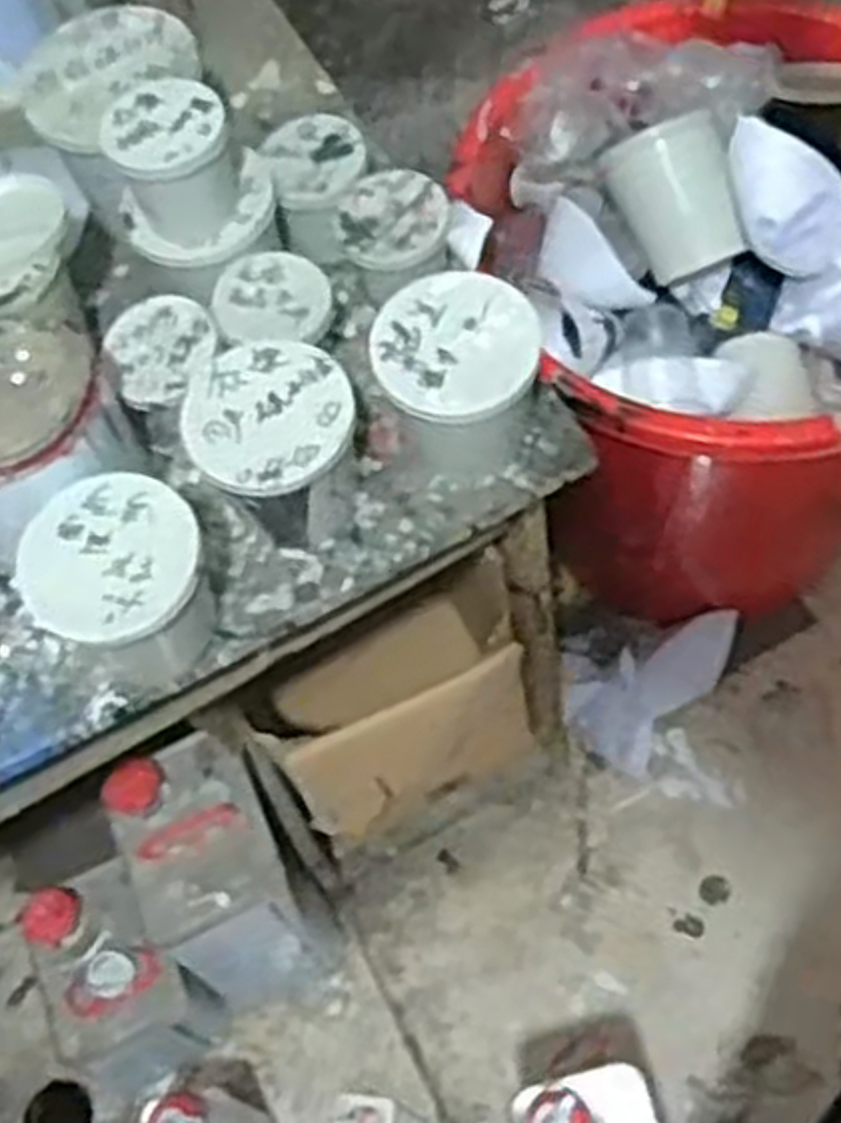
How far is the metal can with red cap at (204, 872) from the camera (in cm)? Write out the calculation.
Edges: (141, 757), (280, 998)
Real span ≈ 25.5 cm
Apparent span = √((280 - 141)² + (998 - 757)²) = 278 px
Focal length ≈ 1350 px
Depth = focal length × real span / apparent span = 1350 × 25.5 / 278 = 123.8 cm
